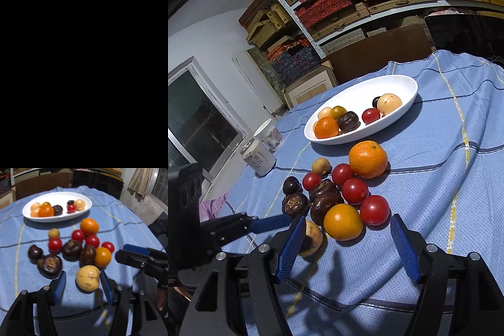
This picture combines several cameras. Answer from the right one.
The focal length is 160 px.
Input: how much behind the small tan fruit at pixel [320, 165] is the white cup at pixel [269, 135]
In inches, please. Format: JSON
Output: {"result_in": 7.5}
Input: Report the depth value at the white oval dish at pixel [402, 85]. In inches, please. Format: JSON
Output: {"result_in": 11.5}
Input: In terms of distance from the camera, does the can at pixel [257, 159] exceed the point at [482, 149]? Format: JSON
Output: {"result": true}
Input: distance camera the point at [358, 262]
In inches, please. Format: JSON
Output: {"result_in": 5.3}
